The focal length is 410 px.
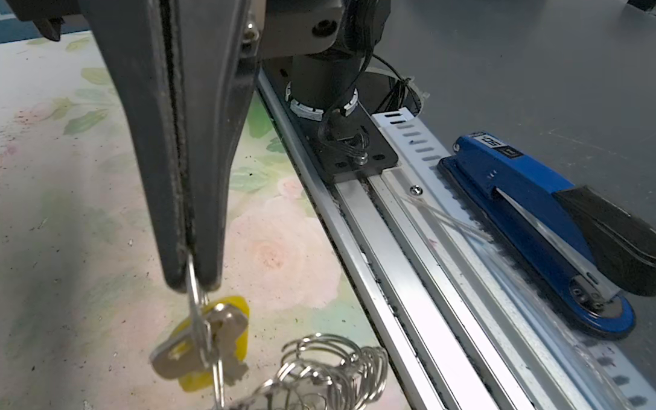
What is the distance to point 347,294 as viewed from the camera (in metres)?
0.300

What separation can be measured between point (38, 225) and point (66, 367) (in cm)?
12.1

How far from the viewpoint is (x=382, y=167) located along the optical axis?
38.0cm

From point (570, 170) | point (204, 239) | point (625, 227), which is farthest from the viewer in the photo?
point (570, 170)

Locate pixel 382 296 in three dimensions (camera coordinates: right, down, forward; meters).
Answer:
(0.033, 0.060, 0.305)

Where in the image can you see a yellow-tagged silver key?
[187,357]

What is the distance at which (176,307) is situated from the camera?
26.6cm

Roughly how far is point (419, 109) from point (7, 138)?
1.374ft

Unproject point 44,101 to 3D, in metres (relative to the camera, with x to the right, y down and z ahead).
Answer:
(-0.308, -0.106, 0.379)

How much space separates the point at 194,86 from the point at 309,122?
12.75 inches

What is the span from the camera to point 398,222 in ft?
1.146

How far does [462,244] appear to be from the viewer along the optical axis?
0.343 meters

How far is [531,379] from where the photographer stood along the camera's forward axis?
0.931ft

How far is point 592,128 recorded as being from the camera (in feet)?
1.514

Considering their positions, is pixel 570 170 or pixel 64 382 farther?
pixel 570 170

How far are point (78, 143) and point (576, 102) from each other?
0.501 meters

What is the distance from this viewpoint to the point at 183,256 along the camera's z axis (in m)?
0.089

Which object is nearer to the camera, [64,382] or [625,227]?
[64,382]
